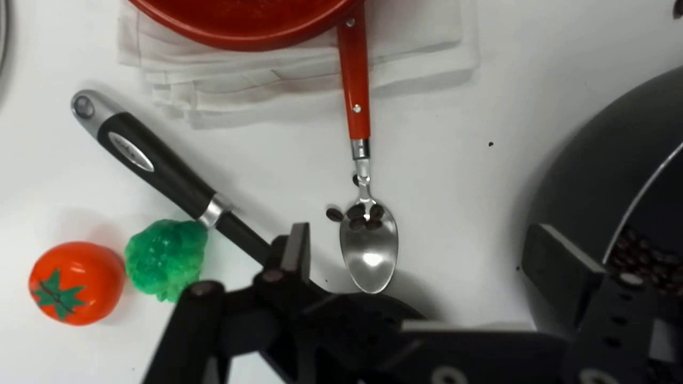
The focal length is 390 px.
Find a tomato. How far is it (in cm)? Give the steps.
Position in the image: (77, 282)
Endpoints: (63, 322), (90, 242)
Apparent span = sqrt((90 - 63)^2 + (322 - 242)^2) = 84 px
Real span: about 5.6 cm
Distance from the camera = focal length * real span / apparent span = 390 * 5.6 / 84 = 26.0 cm
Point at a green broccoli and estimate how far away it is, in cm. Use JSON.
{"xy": [168, 259], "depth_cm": 25.4}
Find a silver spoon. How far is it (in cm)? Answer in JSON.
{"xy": [370, 256], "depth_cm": 28.5}
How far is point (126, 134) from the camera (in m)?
0.25
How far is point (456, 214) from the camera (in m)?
0.28
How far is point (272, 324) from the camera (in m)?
0.12
